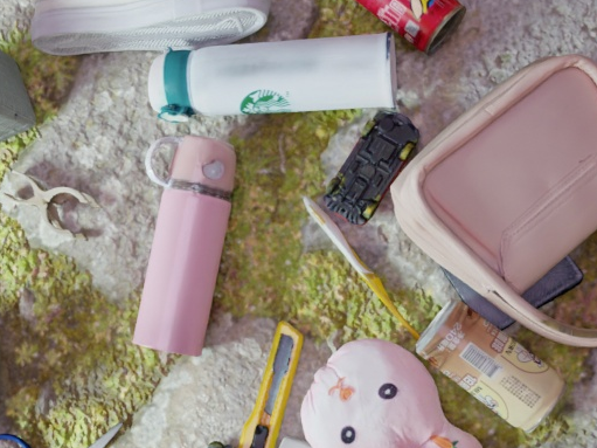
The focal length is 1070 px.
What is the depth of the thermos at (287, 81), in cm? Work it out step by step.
Edge pixels: (148, 85), (395, 70)
Physical size across the line of sight ≈ 22.6 cm
Apparent size = sqrt((395 - 148)^2 + (85 - 70)^2) = 247 px
Distance from the camera = focal length * physical size / apparent size = 1070 * 22.6 / 247 = 97.9 cm
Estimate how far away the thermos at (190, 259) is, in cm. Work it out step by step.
Edge pixels: (192, 135), (178, 353)
Physical size across the line of sight ≈ 20.1 cm
Apparent size = sqrt((192 - 178)^2 + (353 - 135)^2) = 218 px
Distance from the camera = focal length * physical size / apparent size = 1070 * 20.1 / 218 = 98.7 cm
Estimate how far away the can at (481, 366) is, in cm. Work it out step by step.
Edge pixels: (431, 321), (552, 409)
Physical size across the line of sight ≈ 12.6 cm
Apparent size = sqrt((552 - 431)^2 + (409 - 321)^2) = 150 px
Distance from the camera = focal length * physical size / apparent size = 1070 * 12.6 / 150 = 89.9 cm
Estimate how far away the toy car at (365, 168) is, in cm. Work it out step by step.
Edge pixels: (406, 116), (341, 217)
Physical size across the line of sight ≈ 10.8 cm
Apparent size = sqrt((406 - 341)^2 + (217 - 116)^2) = 120 px
Distance from the camera = focal length * physical size / apparent size = 1070 * 10.8 / 120 = 96.3 cm
